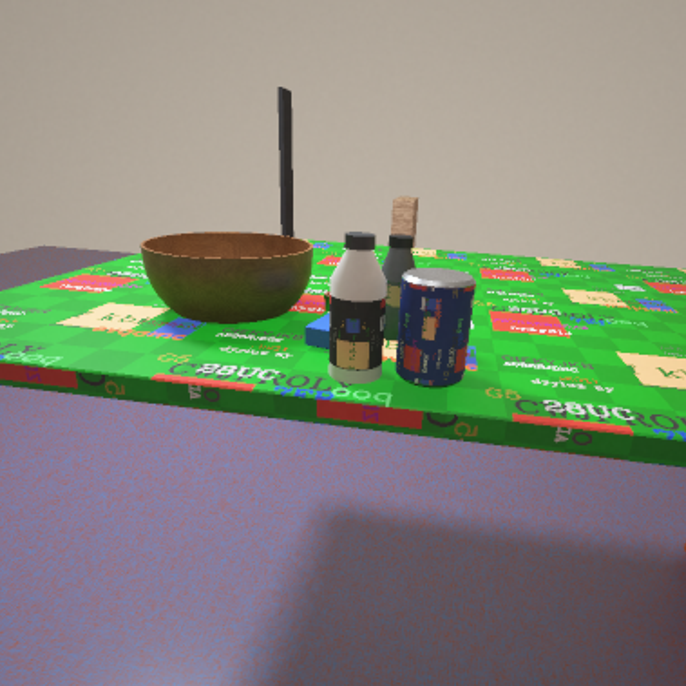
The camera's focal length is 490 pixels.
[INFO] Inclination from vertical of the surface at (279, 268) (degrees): 3
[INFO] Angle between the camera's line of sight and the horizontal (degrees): 20
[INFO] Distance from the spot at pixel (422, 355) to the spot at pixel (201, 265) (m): 0.299
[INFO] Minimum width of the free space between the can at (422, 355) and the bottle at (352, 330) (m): 0.015
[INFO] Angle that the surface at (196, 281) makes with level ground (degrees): 83
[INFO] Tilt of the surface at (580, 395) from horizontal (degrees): 0
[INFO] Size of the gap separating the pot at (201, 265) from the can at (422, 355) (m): 0.196
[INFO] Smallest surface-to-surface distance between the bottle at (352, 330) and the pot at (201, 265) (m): 0.150
